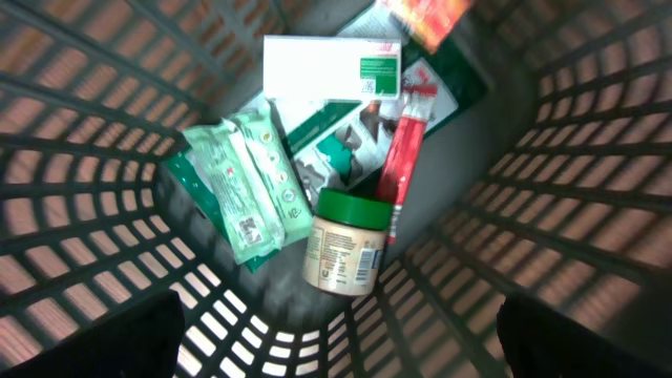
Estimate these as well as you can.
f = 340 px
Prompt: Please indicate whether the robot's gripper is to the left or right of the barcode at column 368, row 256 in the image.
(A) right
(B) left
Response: (B)

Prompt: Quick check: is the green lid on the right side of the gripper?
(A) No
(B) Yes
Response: (B)

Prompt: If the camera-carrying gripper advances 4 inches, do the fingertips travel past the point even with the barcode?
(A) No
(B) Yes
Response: (A)

